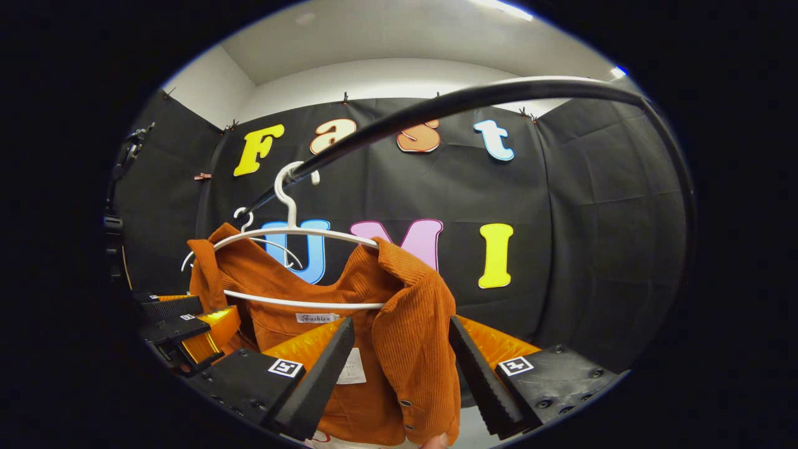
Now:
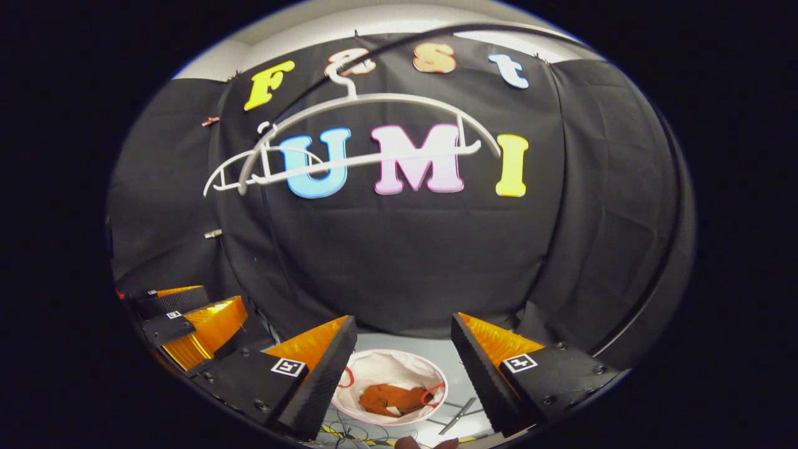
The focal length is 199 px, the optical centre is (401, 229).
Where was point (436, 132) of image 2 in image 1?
[416, 228]
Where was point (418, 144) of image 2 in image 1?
[397, 243]
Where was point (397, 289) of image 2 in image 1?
hidden
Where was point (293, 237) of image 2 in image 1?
hidden
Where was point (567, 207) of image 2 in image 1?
[557, 286]
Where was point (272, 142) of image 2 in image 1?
[254, 221]
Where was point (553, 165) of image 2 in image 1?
[540, 245]
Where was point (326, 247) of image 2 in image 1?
hidden
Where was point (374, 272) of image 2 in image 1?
hidden
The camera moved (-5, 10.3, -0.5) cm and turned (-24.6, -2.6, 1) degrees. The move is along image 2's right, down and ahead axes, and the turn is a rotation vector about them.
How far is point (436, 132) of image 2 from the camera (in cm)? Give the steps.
In image 1: (416, 228)
Lens distortion: too large to triangulate
Depth ~ 67.7 cm
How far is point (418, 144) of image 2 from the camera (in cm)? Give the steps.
In image 1: (397, 243)
Lens distortion: too large to triangulate
Depth ~ 69.6 cm
